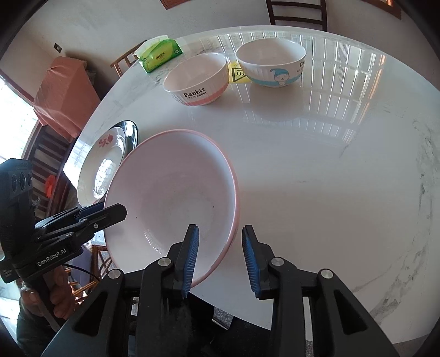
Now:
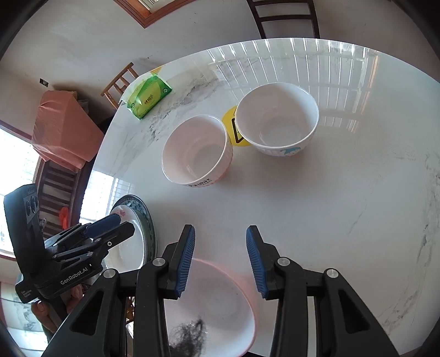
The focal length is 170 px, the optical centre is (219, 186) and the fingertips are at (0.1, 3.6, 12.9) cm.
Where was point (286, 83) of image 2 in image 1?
[283, 40]
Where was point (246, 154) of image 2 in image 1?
[240, 88]
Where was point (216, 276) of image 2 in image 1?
[191, 189]
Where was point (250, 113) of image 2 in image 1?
[250, 55]
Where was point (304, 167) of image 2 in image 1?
[293, 99]
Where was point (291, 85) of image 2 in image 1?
[286, 40]
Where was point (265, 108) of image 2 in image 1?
[263, 56]
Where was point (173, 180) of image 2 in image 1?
[171, 90]
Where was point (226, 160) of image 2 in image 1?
[222, 79]
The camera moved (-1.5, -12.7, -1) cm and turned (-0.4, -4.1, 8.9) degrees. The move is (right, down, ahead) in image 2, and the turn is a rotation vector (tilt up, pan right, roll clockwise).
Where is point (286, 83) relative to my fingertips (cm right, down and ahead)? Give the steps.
Same point in image 1: (283, 40)
Lens distortion: too large to triangulate
Depth ≈ 19.6 cm
Right of the camera ≈ 9.7 cm
Down from the camera ≈ -14.8 cm
From the fingertips = (right, down, depth) − fingertips = (9.7, -14.8, 19.6) − (0.1, 3.6, 12.9) = (9.6, -18.4, 6.7) cm
Would closing now pinch that exact spot? no
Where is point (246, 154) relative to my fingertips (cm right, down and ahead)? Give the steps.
Same point in image 1: (240, 88)
Lens distortion: too large to triangulate
Depth ≈ 26.7 cm
Right of the camera ≈ 4.4 cm
Down from the camera ≈ -5.2 cm
From the fingertips = (right, down, depth) − fingertips = (4.4, -5.2, 26.7) − (0.1, 3.6, 12.9) = (4.3, -8.8, 13.8) cm
Would closing now pinch that exact spot? no
